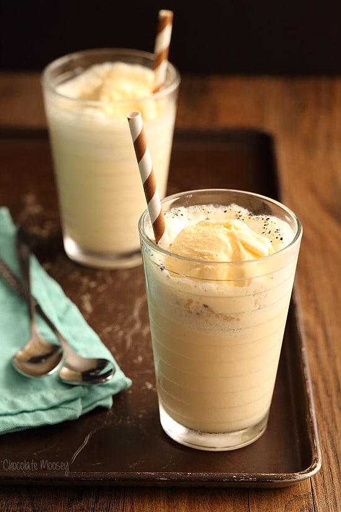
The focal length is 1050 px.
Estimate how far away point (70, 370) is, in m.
0.648
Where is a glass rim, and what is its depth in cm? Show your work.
Position in the image: (217, 263)
Edge pixels: (138, 228), (302, 227)
Apparent size = √((302 - 138)² + (228 - 227)²) = 164 px
True size ≈ 8.9 cm
Distance = focal length · true size / apparent size = 1050 · 8.9 / 164 = 57.0 cm
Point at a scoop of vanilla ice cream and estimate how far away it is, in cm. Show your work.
Position in the image: (222, 241)
Edge pixels: (170, 247), (292, 233)
Apparent size = √((292 - 170)² + (247 - 233)²) = 123 px
True size ≈ 6.7 cm
Distance = focal length · true size / apparent size = 1050 · 6.7 / 123 = 57.2 cm
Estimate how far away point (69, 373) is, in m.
0.645
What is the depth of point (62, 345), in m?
0.667
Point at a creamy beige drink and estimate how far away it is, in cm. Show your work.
Position in the image: (219, 318)
Edge pixels: (208, 449), (229, 193)
Apparent size = √((229 - 208)² + (449 - 193)²) = 257 px
True size ≈ 14.0 cm
Distance = focal length · true size / apparent size = 1050 · 14.0 / 257 = 57.2 cm
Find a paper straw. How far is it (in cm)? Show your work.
Position in the image: (147, 179)
Edge pixels: (132, 112), (165, 248)
Apparent size = √((165 - 132)² + (248 - 112)²) = 140 px
True size ≈ 7.6 cm
Distance = focal length · true size / apparent size = 1050 · 7.6 / 140 = 57.0 cm
